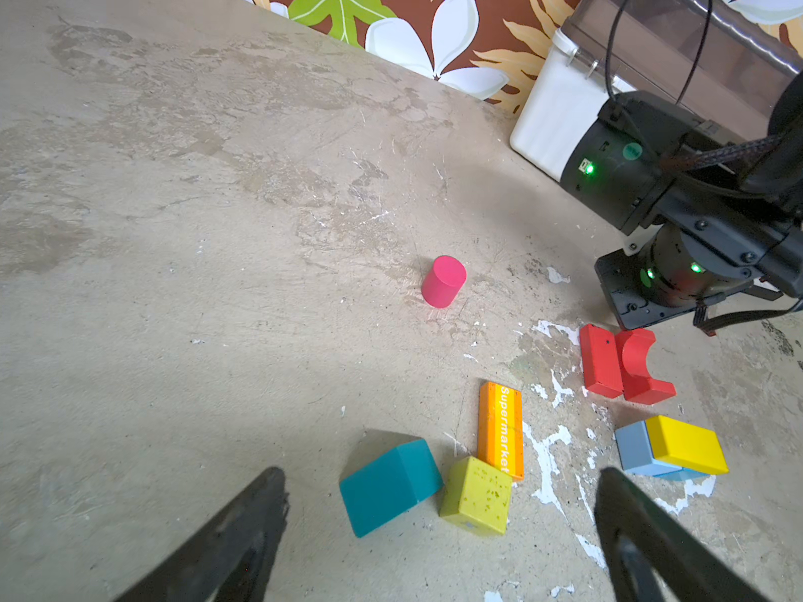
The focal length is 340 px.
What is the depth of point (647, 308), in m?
0.286
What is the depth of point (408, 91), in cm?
46.6
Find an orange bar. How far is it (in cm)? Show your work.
Position in the image: (499, 437)
Edges: (479, 431), (521, 431)
Apparent size = 521 - 479 = 42 px
Physical size ≈ 3.1 cm
Depth = focal length * physical size / apparent size = 340 * 3.1 / 42 = 25.1 cm
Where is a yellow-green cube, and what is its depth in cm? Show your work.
Position in the image: (475, 504)
Edges: (444, 489), (509, 502)
Apparent size = sqrt((509 - 444)^2 + (502 - 489)^2) = 66 px
Physical size ≈ 3.8 cm
Depth = focal length * physical size / apparent size = 340 * 3.8 / 66 = 19.6 cm
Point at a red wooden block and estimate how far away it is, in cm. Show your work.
Position in the image: (599, 347)
Edges: (597, 327), (605, 396)
Apparent size = sqrt((605 - 597)^2 + (396 - 327)^2) = 69 px
Physical size ≈ 6.1 cm
Depth = focal length * physical size / apparent size = 340 * 6.1 / 69 = 30.1 cm
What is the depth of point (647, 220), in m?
0.210
